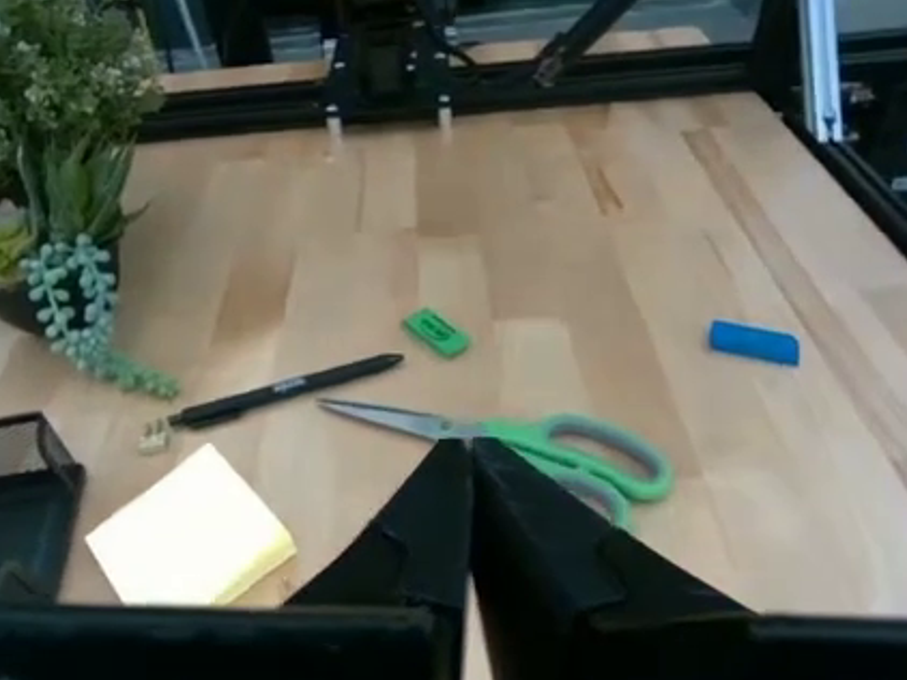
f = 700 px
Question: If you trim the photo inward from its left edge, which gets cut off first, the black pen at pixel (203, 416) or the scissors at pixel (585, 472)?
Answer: the black pen

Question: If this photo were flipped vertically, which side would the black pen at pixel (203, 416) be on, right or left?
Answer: left

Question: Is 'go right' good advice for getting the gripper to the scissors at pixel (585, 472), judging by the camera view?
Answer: yes

